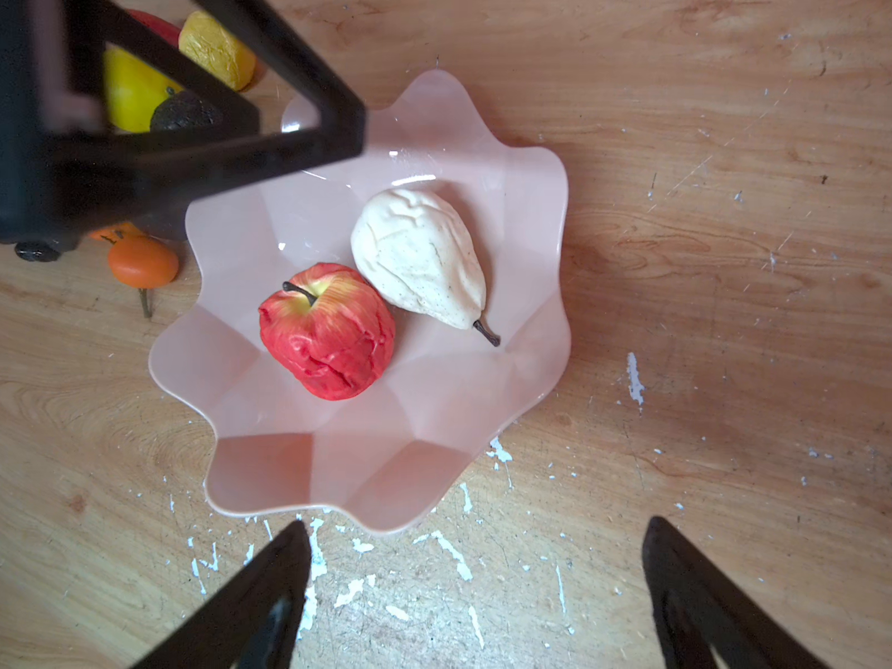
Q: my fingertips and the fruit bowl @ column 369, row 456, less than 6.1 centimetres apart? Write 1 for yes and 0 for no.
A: 0
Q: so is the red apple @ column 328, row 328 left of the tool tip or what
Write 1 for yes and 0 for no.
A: 1
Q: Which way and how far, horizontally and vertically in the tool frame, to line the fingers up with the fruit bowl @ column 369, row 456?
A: left 5.9 centimetres, down 7.1 centimetres
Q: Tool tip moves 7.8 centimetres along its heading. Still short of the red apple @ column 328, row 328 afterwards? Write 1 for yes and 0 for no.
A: 1
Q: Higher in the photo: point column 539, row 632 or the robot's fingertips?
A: the robot's fingertips
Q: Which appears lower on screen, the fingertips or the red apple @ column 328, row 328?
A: the fingertips
